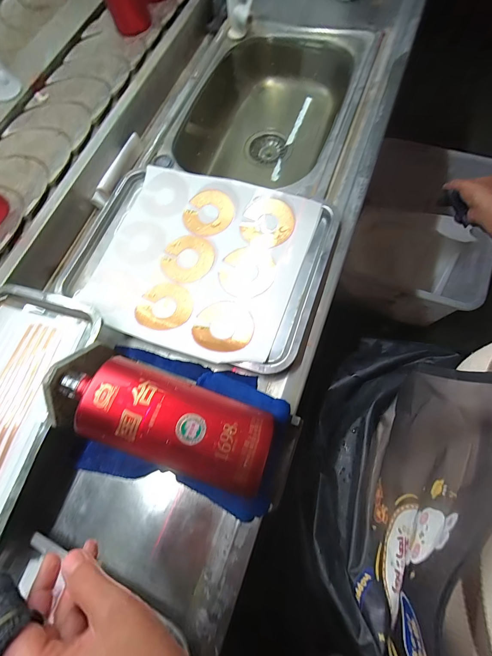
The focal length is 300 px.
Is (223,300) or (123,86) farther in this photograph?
(123,86)

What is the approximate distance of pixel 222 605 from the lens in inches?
12.43

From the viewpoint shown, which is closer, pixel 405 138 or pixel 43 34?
pixel 43 34

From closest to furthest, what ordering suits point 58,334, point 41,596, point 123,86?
point 41,596 → point 58,334 → point 123,86

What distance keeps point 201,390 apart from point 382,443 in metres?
0.223

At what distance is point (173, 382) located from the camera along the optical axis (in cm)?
30.7

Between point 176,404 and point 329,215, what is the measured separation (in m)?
0.356

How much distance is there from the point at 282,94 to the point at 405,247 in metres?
0.809

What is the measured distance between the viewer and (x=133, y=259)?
488mm

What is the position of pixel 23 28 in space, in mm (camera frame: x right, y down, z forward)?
(-524, -706, 715)

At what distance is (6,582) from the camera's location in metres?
0.218

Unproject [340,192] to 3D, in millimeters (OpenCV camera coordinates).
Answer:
(152, -219, 490)

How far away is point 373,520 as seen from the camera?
30.5cm

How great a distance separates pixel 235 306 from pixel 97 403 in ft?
0.759

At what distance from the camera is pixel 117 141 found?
575 mm

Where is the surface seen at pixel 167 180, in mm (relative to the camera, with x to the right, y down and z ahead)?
(-135, -254, 523)

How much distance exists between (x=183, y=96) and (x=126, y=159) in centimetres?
21.4

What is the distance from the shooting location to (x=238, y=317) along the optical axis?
43.3 cm

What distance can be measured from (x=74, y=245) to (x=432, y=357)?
62.9 centimetres

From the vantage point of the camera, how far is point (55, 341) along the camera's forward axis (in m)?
0.401

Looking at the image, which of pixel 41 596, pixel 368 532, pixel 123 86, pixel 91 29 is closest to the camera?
pixel 41 596

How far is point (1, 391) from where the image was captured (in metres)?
0.386

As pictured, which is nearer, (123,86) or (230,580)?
(230,580)
